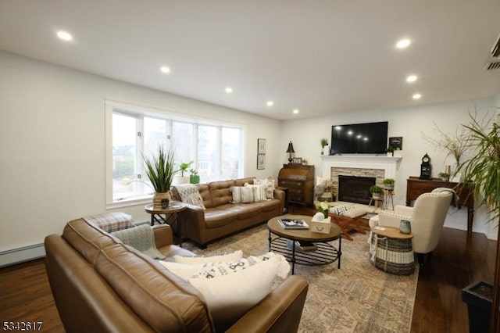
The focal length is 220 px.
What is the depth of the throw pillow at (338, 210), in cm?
412.1
